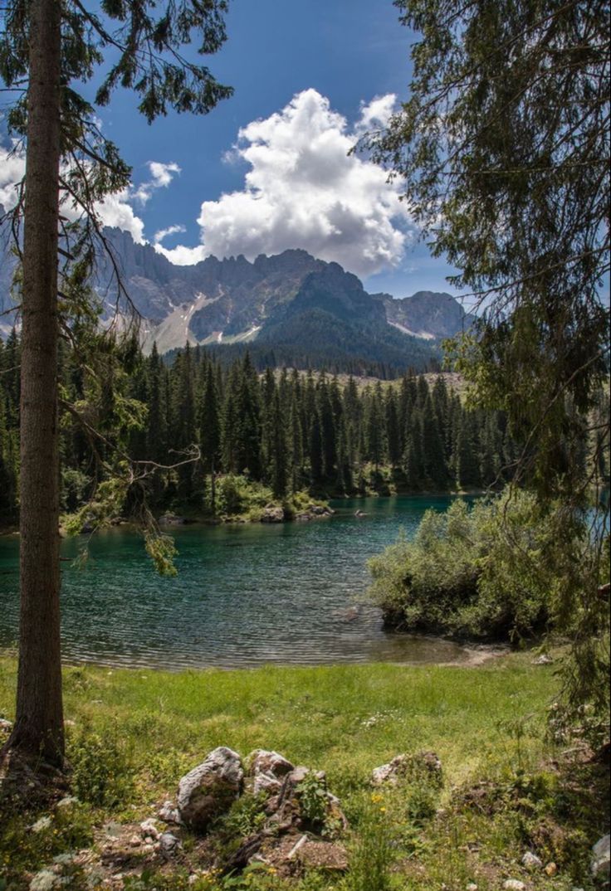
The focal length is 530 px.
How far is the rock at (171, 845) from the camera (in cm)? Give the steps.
Edge pixels: (168, 832), (168, 858)
Real size ≈ 27.7 cm
Size in the image = 858 − 832 = 26 px
Depth = focal length × real size / size in the image = 530 × 27.7 / 26 = 564.7 cm
